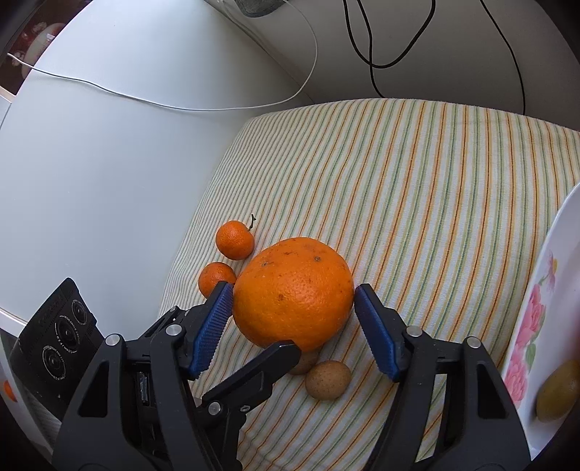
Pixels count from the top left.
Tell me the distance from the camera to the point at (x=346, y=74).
I'd estimate 29.7 centimeters.
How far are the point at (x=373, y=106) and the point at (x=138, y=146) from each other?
Roughly 29.9 centimeters in a straight line.
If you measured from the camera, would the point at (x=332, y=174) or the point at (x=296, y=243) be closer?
It's the point at (x=296, y=243).
